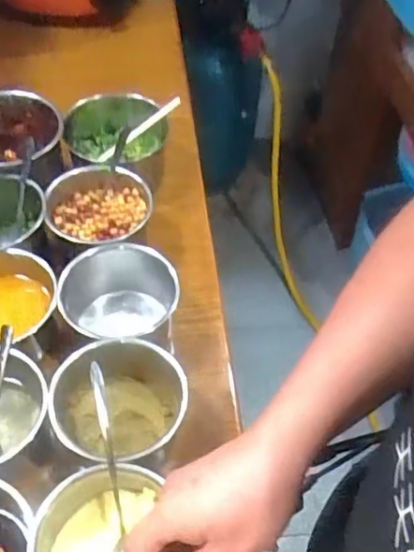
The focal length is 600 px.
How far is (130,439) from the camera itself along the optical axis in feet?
2.008

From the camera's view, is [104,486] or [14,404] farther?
[14,404]

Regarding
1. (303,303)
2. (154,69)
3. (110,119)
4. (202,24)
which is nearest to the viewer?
(110,119)

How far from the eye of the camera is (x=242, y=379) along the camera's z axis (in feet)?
5.045

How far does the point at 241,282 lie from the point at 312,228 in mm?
348

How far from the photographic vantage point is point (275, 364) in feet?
5.183

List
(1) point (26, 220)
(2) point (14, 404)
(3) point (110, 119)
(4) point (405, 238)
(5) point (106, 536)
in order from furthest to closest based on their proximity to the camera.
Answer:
(3) point (110, 119) > (1) point (26, 220) > (2) point (14, 404) > (5) point (106, 536) > (4) point (405, 238)

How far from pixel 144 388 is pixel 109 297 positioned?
146 mm

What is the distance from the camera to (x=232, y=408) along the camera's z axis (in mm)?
666

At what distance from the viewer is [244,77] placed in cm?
181.3

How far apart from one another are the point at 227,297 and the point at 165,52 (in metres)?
0.764

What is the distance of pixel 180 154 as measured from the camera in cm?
93.4

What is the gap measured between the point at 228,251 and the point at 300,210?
314mm

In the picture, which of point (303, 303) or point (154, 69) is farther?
point (303, 303)

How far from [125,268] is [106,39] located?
56.1cm

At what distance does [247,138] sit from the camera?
196.1cm

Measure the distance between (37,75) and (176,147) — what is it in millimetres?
283

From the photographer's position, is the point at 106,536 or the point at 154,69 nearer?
the point at 106,536

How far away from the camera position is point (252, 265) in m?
1.782

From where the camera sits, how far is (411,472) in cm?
27.9

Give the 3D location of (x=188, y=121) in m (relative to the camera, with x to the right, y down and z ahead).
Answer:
(-0.029, -0.247, 0.984)

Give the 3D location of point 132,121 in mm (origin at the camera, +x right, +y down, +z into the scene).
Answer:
(-114, -238, 949)

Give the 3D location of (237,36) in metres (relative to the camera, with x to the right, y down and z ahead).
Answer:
(0.085, -0.652, 1.694)
